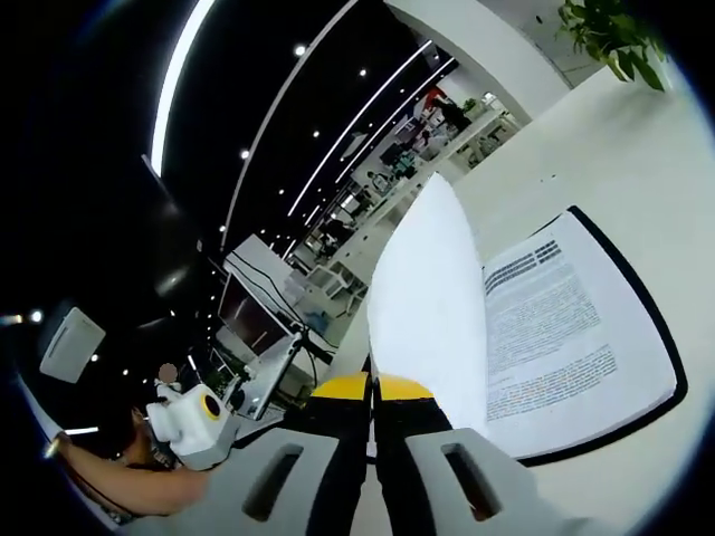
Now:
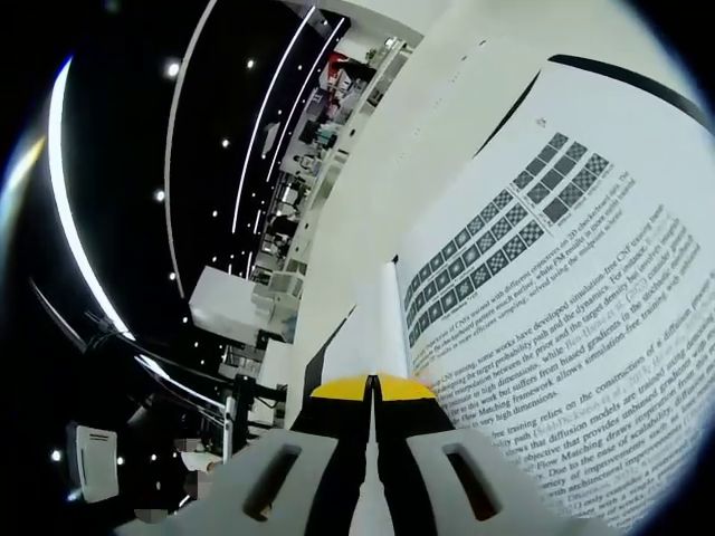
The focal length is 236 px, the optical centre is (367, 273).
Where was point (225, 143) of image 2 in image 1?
[315, 133]
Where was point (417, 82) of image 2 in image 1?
[511, 173]
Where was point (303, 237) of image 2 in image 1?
[357, 246]
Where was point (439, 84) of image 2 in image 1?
[525, 187]
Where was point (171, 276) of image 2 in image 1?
[221, 228]
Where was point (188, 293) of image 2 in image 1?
[228, 249]
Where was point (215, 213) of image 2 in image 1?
[281, 192]
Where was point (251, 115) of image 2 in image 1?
[346, 118]
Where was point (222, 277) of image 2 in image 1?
[264, 249]
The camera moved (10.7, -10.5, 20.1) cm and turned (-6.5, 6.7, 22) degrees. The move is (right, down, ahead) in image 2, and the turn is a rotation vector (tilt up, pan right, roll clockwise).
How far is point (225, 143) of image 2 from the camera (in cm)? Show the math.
Same point in image 1: (315, 133)
Lens distortion: too large to triangulate
Estimated depth ~ 311.7 cm
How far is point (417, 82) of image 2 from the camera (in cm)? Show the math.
Same point in image 1: (511, 173)
Lens distortion: too large to triangulate
Estimated depth ~ 31.9 cm
